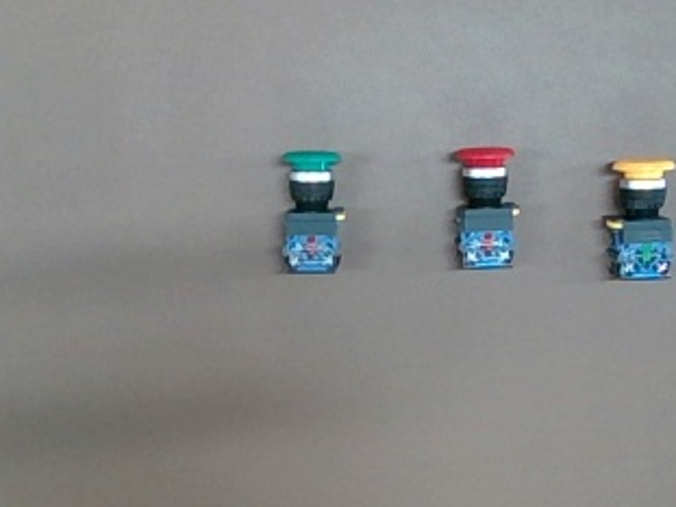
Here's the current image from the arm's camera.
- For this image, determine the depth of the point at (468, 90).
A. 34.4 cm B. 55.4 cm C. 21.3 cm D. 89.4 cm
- B. 55.4 cm
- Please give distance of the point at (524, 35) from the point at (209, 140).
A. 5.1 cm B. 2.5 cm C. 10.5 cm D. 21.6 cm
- D. 21.6 cm
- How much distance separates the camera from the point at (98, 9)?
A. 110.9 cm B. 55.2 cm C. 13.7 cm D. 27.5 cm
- B. 55.2 cm
